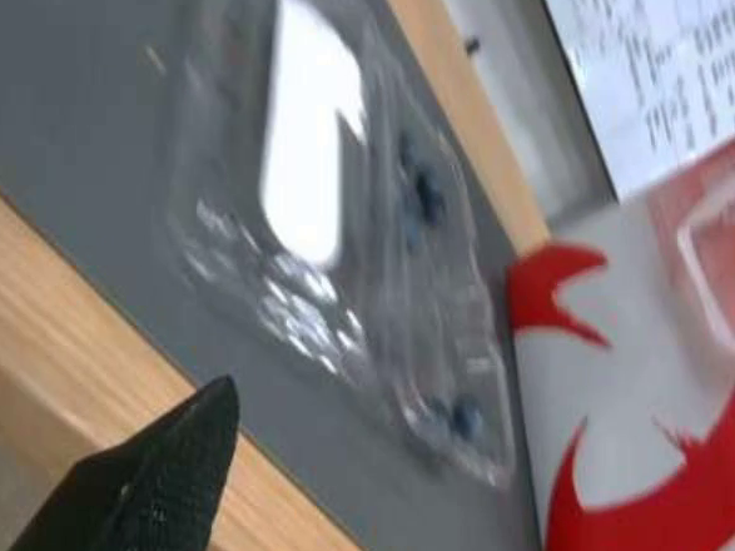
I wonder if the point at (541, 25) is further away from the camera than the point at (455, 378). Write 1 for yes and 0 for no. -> 1
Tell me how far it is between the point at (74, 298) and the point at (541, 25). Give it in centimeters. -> 313.9
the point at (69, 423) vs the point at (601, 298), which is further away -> point at (601, 298)
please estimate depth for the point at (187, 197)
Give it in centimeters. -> 21.5
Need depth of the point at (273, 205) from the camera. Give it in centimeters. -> 24.0
